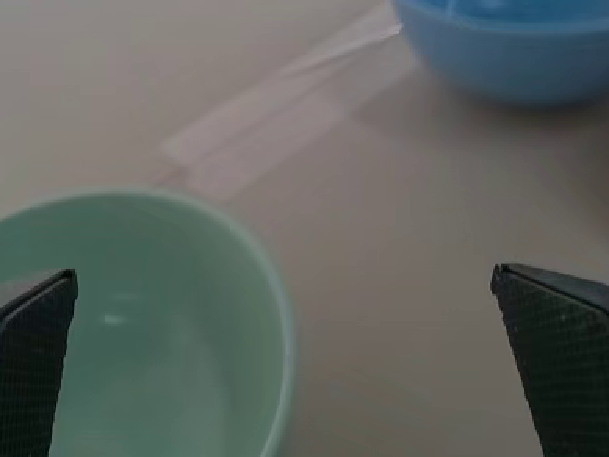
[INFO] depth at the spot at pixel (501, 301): 0.105 m.
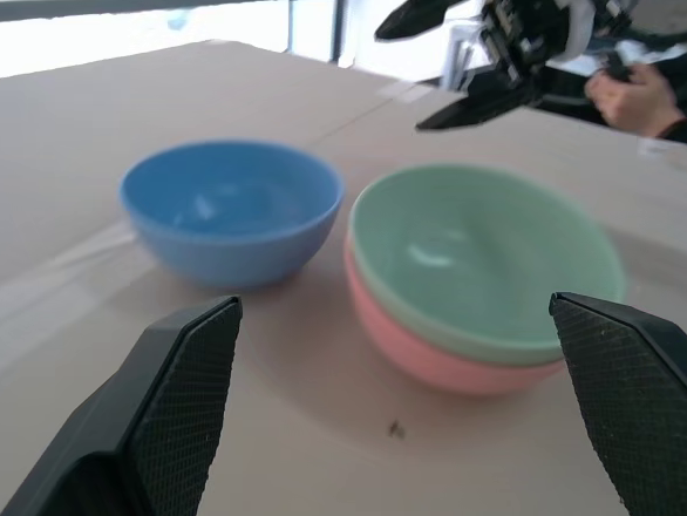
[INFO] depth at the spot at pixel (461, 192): 0.301 m.
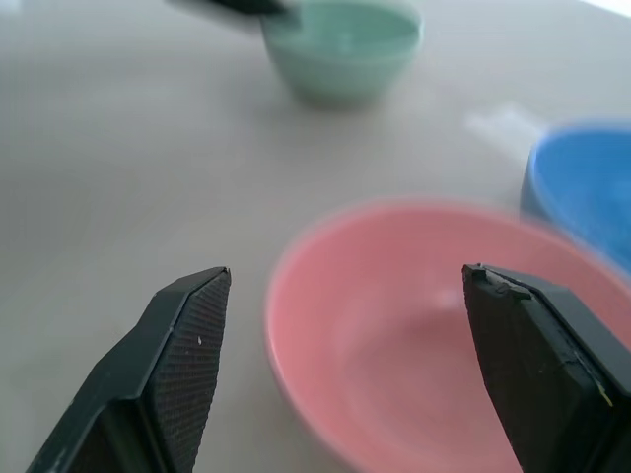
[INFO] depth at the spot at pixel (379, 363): 0.182 m.
